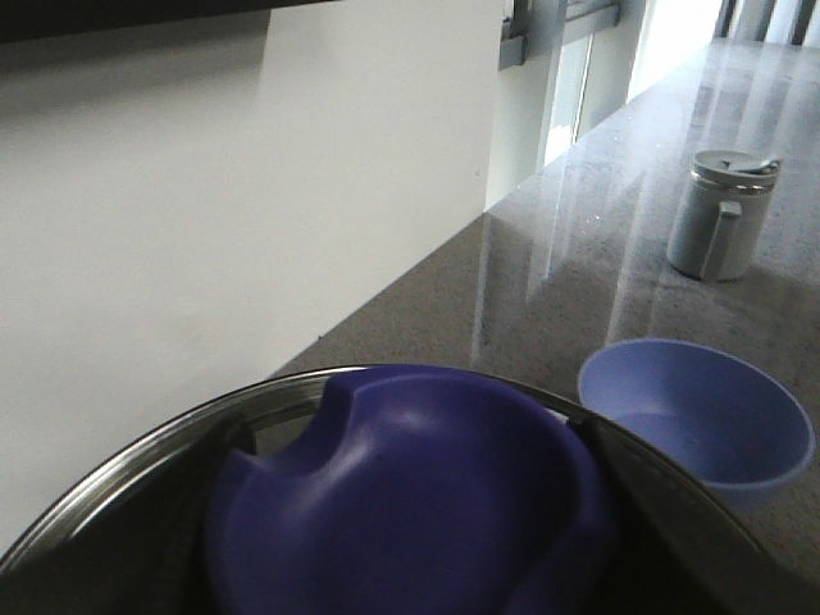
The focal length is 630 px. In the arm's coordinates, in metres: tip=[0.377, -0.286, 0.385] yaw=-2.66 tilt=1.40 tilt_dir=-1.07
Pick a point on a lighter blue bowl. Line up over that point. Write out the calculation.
Lighter blue bowl: at (705, 406)
Where the gripper would land: (408, 461)
Gap right in the picture ≈ 0.223 m
Gap up in the picture ≈ 0.289 m
Picture right, in the arm's axes = (cos(yaw), sin(yaw)) = (cos(-2.66), sin(-2.66)) = (-0.886, -0.463)
Picture up, in the arm's axes = (-sin(yaw), cos(yaw)) = (0.463, -0.886)
Move = gap right × picture right + gap up × picture up = 0.223 × (-0.886, -0.463) + 0.289 × (0.463, -0.886) = (-0.064, -0.359) m
Goal = tip + move = (0.377, -0.286) + (-0.064, -0.359) = (0.313, -0.645) m
Length of the move = √((-0.064)² + (-0.359)²) = 0.365 m
Lined up already (within 0.02 m)? 0.365 ≥ 0.02, so no
